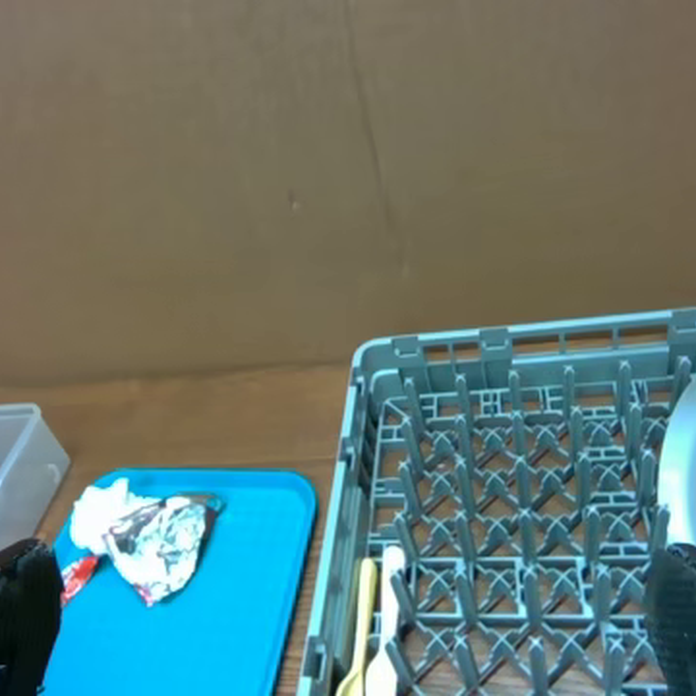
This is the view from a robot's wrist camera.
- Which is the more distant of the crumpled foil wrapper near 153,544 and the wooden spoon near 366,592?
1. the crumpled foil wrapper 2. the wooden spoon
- 1. the crumpled foil wrapper
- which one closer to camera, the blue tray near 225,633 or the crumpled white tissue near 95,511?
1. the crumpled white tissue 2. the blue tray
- 2. the blue tray
